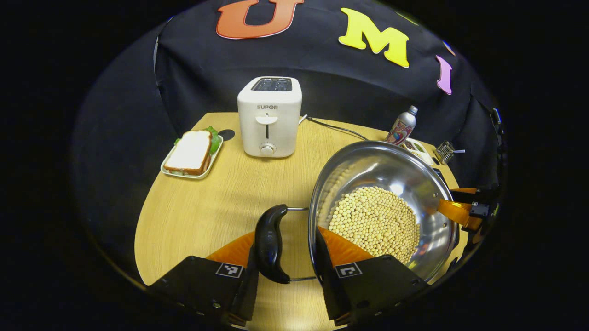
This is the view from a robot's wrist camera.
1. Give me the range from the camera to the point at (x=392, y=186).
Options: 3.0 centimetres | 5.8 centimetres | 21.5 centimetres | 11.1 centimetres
21.5 centimetres
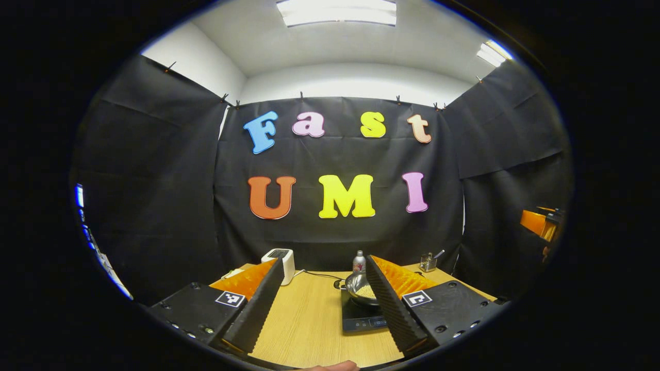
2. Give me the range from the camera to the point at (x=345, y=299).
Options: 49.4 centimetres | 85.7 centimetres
49.4 centimetres
